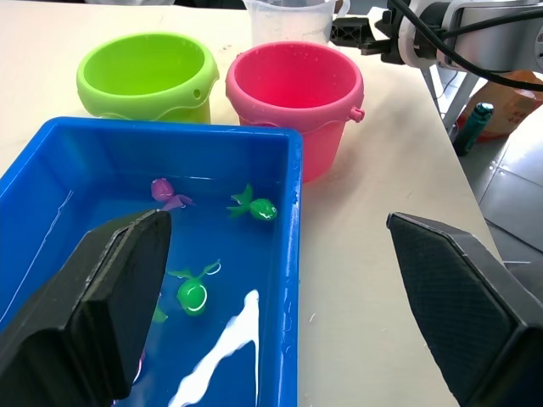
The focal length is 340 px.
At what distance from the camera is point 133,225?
76 millimetres

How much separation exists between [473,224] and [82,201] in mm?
331

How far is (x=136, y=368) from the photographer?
7.2 centimetres

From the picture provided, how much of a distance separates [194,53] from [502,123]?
1.409 meters

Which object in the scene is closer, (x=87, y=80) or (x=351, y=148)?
(x=87, y=80)

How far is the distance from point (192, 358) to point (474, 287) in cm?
18.1

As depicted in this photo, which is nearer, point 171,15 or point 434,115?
point 434,115

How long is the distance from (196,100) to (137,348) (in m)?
0.223

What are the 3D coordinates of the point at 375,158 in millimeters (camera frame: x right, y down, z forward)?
(107, -45, 337)

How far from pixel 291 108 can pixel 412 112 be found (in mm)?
210

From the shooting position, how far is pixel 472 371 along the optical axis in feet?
0.213

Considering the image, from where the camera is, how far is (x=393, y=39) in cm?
35.0

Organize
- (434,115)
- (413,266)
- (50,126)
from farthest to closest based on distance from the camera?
(434,115)
(50,126)
(413,266)

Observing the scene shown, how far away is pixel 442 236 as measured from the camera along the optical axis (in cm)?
7.6

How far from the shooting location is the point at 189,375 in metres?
0.196

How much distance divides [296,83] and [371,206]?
137mm

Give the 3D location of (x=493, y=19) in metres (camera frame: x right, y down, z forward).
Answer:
(0.181, -0.149, 0.266)

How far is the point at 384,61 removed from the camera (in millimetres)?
387

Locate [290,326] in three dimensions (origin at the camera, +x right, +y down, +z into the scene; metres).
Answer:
(0.010, 0.058, 0.155)

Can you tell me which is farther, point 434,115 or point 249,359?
point 434,115

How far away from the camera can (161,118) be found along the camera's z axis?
10.04 inches

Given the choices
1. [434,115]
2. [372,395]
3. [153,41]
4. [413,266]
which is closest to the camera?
[413,266]

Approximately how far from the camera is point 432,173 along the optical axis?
1.063 ft
